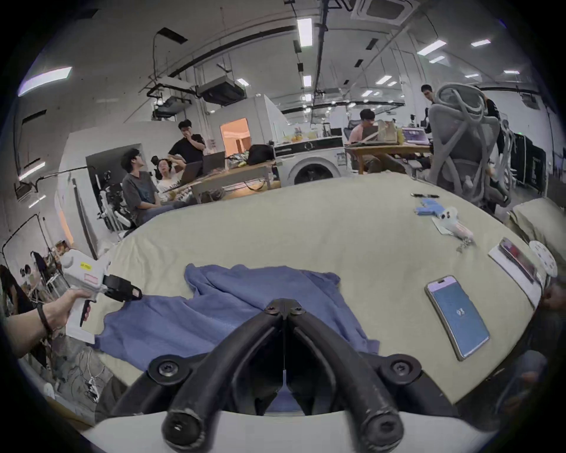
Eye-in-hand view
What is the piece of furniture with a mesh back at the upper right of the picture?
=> It is an office chair.
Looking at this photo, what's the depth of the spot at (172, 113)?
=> Roughly 424.2 cm
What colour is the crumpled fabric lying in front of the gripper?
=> Blue
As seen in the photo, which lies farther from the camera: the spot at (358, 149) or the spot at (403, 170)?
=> The spot at (403, 170)
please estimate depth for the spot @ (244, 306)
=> Roughly 25.9 cm
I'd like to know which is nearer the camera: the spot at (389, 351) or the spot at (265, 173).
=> The spot at (389, 351)
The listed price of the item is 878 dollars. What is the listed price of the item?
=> The listed price is 878 dollars.
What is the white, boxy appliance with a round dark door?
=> It is a front-loading washing machine.
